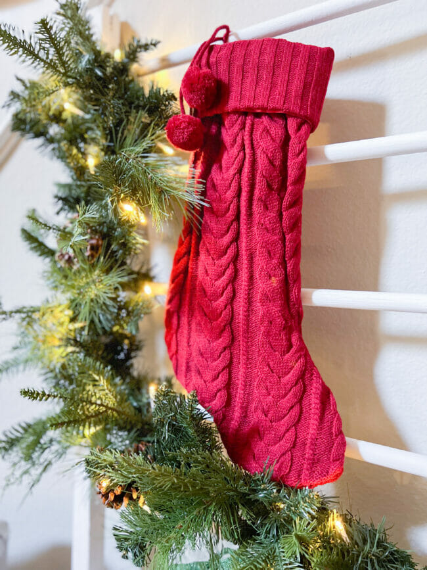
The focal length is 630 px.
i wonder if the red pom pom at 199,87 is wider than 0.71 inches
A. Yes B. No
A
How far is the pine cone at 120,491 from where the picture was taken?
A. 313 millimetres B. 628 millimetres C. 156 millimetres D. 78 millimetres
B
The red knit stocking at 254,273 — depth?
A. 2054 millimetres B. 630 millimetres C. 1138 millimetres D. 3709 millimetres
B
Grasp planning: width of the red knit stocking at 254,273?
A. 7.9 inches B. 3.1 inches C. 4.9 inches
C
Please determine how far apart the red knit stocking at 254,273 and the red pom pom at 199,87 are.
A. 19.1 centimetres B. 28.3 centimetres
A
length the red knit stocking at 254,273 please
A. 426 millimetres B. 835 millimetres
A
